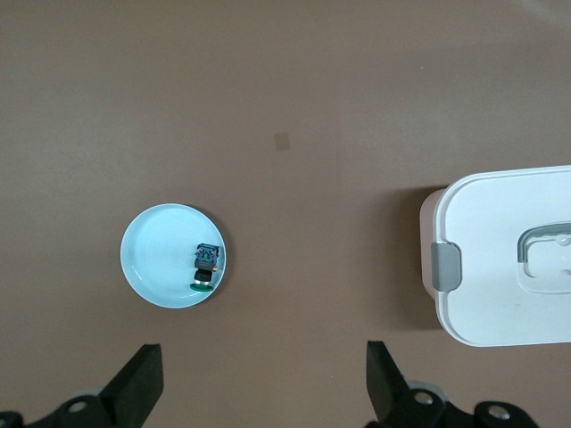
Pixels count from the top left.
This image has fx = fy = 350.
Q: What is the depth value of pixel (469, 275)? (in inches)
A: The z-distance from the camera to pixel (469, 275) is 18.0 in.
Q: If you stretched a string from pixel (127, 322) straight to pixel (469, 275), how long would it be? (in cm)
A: Measured in 3D, the distance from pixel (127, 322) to pixel (469, 275) is 57.4 cm.
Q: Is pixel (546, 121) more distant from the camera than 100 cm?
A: nope
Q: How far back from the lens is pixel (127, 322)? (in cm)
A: The range from the camera to pixel (127, 322) is 62.8 cm.
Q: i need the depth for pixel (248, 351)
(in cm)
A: From the viewpoint of this photo, pixel (248, 351) is 63.0 cm away.
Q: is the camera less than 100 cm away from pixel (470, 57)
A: yep
